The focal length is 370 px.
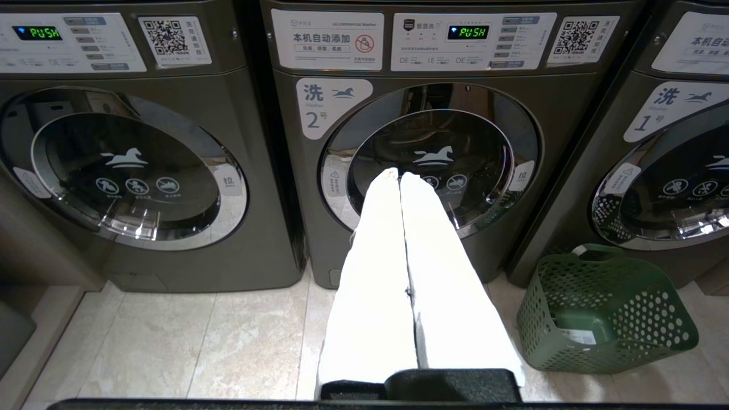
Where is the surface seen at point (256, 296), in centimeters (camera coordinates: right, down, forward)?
(-39.6, 31.8, 137.2)

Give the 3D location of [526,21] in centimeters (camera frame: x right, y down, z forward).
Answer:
(28.0, -32.5, 64.7)

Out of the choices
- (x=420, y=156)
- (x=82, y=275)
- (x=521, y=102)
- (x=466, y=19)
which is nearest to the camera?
(x=466, y=19)

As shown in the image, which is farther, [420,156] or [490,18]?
[420,156]

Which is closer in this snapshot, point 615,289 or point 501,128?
point 501,128

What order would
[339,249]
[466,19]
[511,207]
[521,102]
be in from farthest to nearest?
[339,249]
[511,207]
[521,102]
[466,19]

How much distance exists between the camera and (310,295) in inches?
54.41

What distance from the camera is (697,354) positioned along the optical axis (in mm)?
1244

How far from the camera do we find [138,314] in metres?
1.334

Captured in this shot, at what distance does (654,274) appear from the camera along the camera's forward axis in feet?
3.632

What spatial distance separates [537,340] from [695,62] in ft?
2.601

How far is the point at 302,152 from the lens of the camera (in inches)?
34.76

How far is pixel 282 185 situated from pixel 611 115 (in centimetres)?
81.6

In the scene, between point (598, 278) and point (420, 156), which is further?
point (598, 278)

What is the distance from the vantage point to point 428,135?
859mm

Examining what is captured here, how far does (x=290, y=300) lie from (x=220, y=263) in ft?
0.946

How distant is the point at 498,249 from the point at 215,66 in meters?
0.972

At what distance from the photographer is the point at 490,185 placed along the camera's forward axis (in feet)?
3.265

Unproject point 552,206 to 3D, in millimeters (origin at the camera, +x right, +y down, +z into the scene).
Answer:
(537, -9, 1077)

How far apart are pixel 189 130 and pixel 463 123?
60.2cm

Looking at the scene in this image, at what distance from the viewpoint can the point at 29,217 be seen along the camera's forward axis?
3.505 feet

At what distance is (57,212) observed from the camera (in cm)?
101.5

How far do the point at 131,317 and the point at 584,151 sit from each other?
1.517 metres
